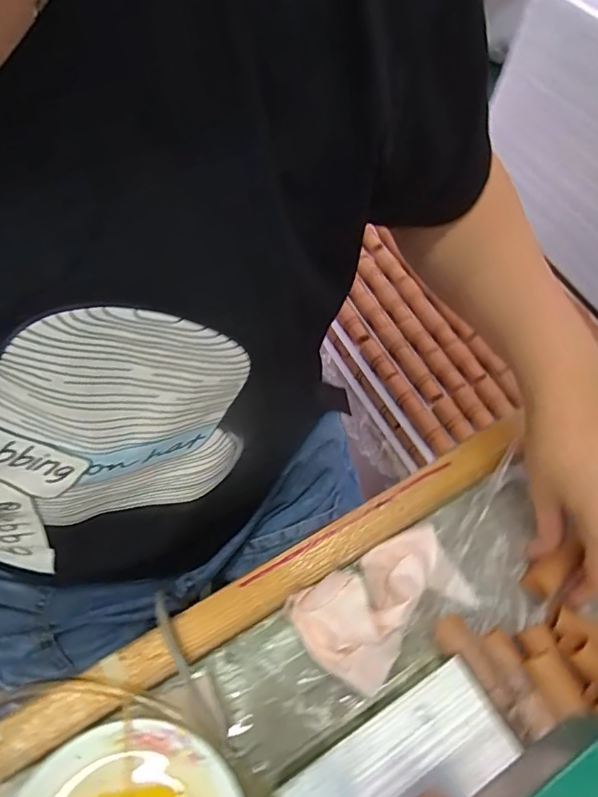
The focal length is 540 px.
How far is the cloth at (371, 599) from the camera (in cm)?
35.3
